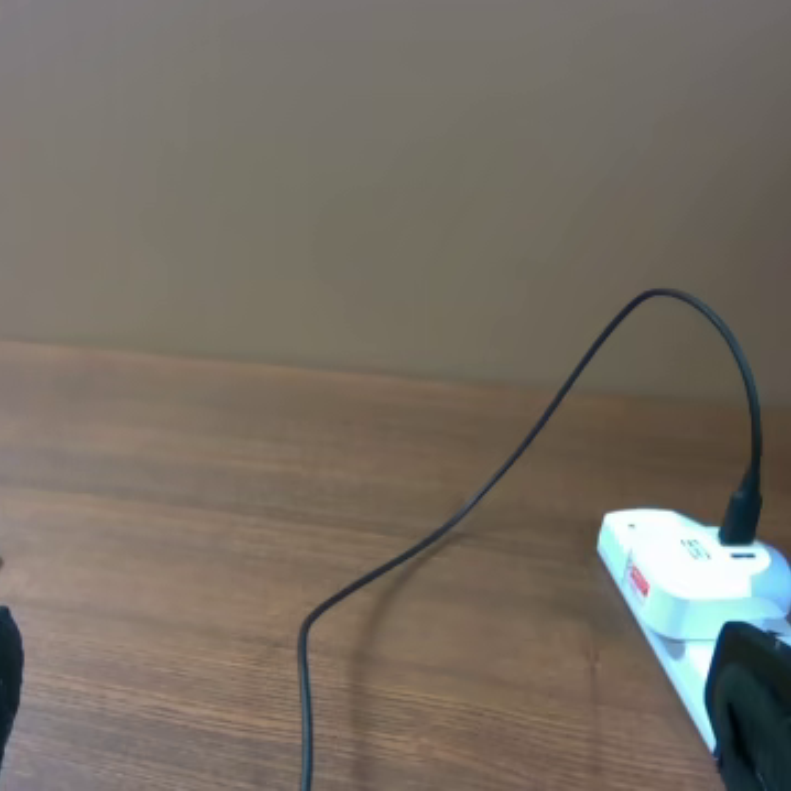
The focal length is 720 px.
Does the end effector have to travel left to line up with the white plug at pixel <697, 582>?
no
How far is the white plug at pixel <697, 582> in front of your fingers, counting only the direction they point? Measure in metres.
0.18
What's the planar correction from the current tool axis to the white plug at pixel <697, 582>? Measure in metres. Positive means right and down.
(0.14, 0.13)
